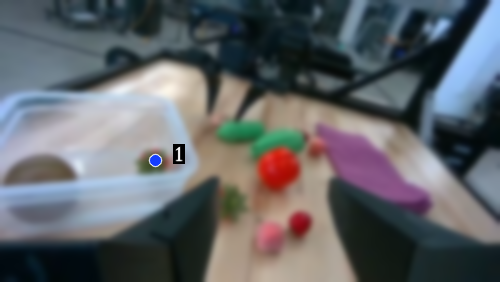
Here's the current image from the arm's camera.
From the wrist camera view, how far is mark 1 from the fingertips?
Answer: approximately 21.0 cm
